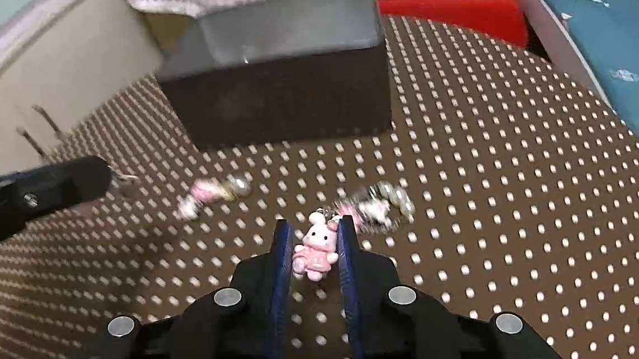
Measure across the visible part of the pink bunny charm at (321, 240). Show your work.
Real size ~ 2.3 cm
Edge pixels: (305, 275), (331, 221)
Apparent size = sqrt((331 - 305)**2 + (275 - 221)**2) = 60 px
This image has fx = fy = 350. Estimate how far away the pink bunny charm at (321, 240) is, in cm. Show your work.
Depth = focal length * real size / apparent size = 350 * 2.3 / 60 = 13.4 cm
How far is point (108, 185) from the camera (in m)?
0.13
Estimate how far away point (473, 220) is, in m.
0.17
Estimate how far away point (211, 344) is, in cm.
6.3
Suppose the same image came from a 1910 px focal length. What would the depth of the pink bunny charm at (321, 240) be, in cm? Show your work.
Depth = focal length * real size / apparent size = 1910 * 2.3 / 60 = 73.2 cm
